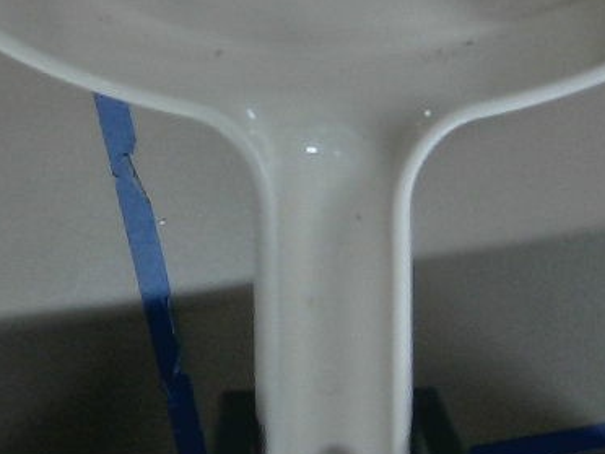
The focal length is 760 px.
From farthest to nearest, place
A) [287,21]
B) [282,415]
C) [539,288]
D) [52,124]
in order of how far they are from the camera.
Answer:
[539,288]
[52,124]
[287,21]
[282,415]

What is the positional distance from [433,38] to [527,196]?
0.064 meters

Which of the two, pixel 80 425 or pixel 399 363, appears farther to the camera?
pixel 80 425

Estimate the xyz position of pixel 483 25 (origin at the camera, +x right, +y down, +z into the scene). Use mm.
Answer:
(50, -55, 206)

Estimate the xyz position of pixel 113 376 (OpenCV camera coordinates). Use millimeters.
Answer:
(-63, 50, 255)

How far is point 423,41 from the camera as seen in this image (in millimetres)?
206

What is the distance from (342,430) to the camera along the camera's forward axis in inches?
5.90

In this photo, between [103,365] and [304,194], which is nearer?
[304,194]

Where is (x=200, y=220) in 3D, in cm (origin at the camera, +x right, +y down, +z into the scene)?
(-3.2, -0.2, 23.9)

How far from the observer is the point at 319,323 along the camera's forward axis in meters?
0.150

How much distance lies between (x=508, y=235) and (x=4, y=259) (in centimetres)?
16.1

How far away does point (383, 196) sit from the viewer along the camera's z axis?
0.153 m

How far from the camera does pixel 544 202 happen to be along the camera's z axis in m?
0.240

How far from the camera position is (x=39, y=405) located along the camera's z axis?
0.847 feet

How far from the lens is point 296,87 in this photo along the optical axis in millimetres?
187

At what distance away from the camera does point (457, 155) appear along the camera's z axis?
0.770 ft

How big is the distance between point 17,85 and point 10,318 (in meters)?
0.077

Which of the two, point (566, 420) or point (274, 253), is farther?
point (566, 420)

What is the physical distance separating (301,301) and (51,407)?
14.5 centimetres

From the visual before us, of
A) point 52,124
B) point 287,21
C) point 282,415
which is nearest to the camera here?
point 282,415

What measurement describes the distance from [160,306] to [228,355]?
28mm

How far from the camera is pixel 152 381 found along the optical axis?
0.840ft
